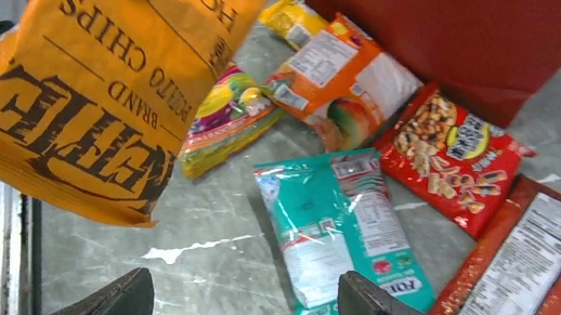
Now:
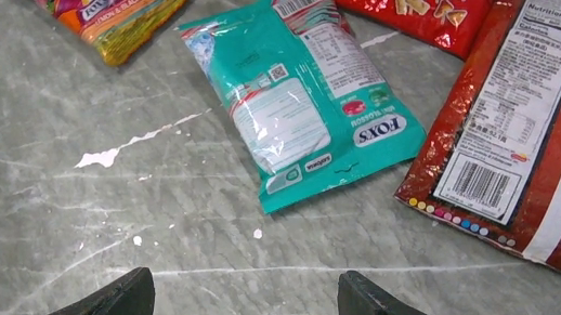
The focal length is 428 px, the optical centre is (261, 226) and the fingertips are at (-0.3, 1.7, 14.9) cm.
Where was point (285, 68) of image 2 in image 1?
[333, 223]
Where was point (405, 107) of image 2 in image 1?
[422, 271]
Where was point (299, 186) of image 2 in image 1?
out of view
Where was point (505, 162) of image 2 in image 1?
out of view
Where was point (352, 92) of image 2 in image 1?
[382, 254]
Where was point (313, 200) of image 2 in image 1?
out of view
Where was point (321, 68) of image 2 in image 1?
[361, 229]
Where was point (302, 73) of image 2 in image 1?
[346, 230]
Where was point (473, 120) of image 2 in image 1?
[474, 298]
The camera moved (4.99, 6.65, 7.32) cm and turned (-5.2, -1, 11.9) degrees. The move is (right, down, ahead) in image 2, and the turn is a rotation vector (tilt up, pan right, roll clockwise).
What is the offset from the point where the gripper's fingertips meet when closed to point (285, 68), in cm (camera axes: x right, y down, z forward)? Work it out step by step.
Same point in image 1: (333, 223)
Lens distortion: small
Corrected for the turn = (333, 223) rotated by (5.2, 1, -11.9) degrees = (335, 168)
Disparity in y = 168 - 68 = 100 px
Pixels from centre = 168 - 226 = -58 px
Depth = (focal length * move down - pixels from centre * move ahead) / disparity = (428 * 6.65 - (-58) * 7.32) / 100 = (2846.2 - (-424.56)) / 100 = 3270.76 / 100 = 32.7 cm
Right of the camera = (x - centre x) * depth / focal length = (285 - 261) * 32.7 / 428 = 1.8 cm
Down from the camera = (y - centre y) * depth / focal length = (68 - 226) * 32.7 / 428 = -12.1 cm
Offset = (right, down, depth) - fingertips = (1.8, -12.1, 32.7) - (-0.3, 1.7, 14.9) = (2.1, -13.8, 17.8) cm
Is that point where the fingertips would close? no
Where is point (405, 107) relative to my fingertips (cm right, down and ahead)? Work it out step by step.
Same point in image 1: (422, 271)
Lens distortion: small
Corrected for the turn = (422, 271) rotated by (5.2, 1, -11.9) degrees = (432, 197)
Disparity in y = 197 - 107 = 90 px
Pixels from centre = 197 - 226 = -29 px
Depth = (focal length * move down - pixels from centre * move ahead) / disparity = (428 * 6.65 - (-29) * 7.32) / 90 = (2846.2 - (-212.28)) / 90 = 3058.48 / 90 = 34.0 cm
Right of the camera = (x - centre x) * depth / focal length = (405 - 261) * 34.0 / 428 = 11.4 cm
Down from the camera = (y - centre y) * depth / focal length = (107 - 226) * 34.0 / 428 = -9.5 cm
Offset = (right, down, depth) - fingertips = (11.4, -9.5, 34.0) - (-0.3, 1.7, 14.9) = (11.7, -11.2, 19.1) cm
Is that point where the fingertips would close? no
